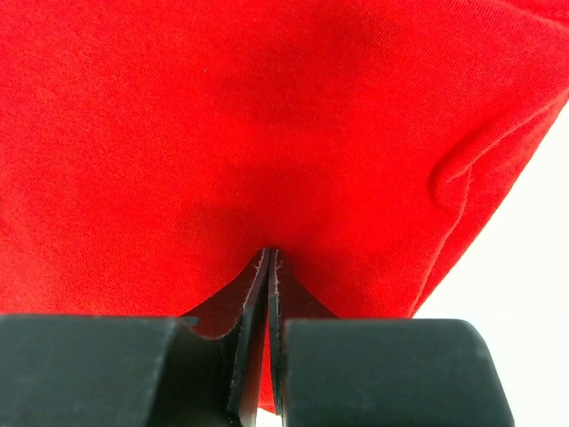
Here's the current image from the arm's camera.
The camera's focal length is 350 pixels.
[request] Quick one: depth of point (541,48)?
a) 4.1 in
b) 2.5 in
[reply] a
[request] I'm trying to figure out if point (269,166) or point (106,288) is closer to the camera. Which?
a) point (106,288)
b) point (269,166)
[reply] b
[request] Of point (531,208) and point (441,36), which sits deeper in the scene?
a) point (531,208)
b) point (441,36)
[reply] a
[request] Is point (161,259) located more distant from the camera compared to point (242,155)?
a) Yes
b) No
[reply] a
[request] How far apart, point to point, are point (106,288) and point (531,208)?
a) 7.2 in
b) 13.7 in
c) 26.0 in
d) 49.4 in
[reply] a
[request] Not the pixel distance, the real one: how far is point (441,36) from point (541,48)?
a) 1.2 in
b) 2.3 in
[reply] a
